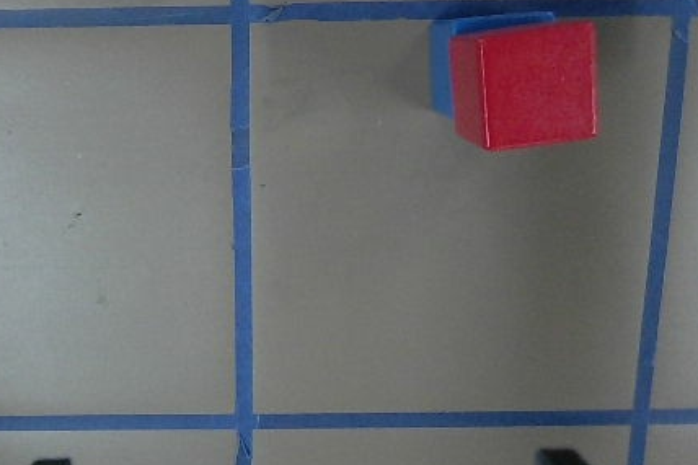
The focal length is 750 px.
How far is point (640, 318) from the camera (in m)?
0.442
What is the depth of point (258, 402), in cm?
45.6
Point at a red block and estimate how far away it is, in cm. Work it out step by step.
Position in the image: (524, 79)
Opposite edges: (454, 93), (596, 78)
Apparent span = sqrt((596 - 454)^2 + (93 - 78)^2) = 143 px
Physical span ≈ 6.3 cm
Depth = focal length * physical span / apparent span = 750 * 6.3 / 143 = 33.0 cm
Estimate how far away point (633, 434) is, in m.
0.458
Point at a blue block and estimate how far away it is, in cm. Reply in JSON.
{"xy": [444, 30], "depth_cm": 37.6}
